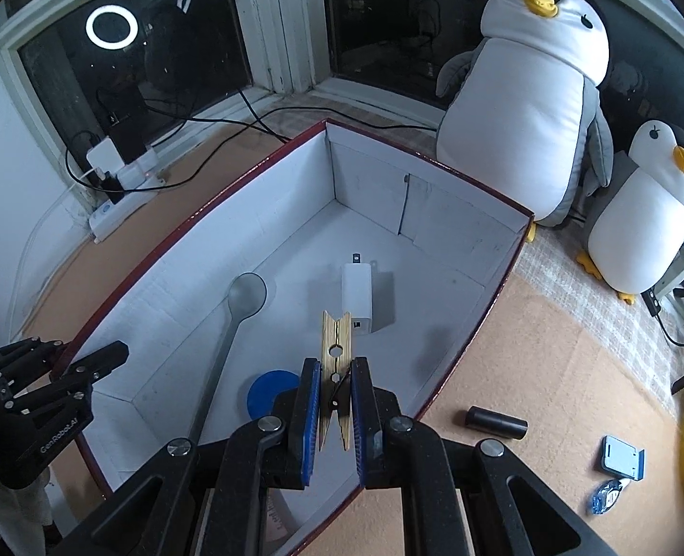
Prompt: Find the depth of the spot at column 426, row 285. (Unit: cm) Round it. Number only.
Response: 26

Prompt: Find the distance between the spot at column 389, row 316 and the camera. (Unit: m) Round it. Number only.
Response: 0.25

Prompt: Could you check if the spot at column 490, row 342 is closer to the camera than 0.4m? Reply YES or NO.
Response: YES.

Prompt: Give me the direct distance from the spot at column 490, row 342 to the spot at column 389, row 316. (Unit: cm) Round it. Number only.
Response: 9

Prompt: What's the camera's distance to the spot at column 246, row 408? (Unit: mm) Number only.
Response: 209

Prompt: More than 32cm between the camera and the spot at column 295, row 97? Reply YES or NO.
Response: YES.

